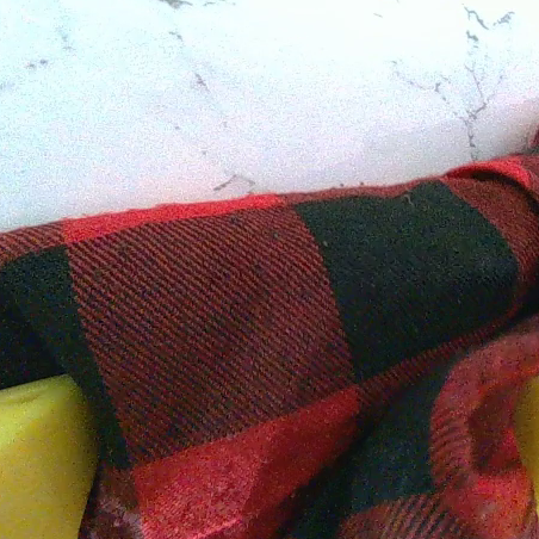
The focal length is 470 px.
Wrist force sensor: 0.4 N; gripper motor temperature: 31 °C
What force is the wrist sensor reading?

The wrist force sensor reads 0.4 N.

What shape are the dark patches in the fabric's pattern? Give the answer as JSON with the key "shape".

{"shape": "roughly square"}

How close are the fingertips to the plaid cloth at (282, 292), distance-wise? A rough figure will do. Write numbers in words.

Twenty-seven millimetres

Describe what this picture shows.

A rumpled red and black checked cloth lies against a white surface with grey veins, with yellow gripper fingers showing at the lower edges.

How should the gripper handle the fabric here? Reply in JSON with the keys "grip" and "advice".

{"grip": "gentle but secure", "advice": "Pinch a fold of the fabric and lift slowly so it does not slip or snag."}

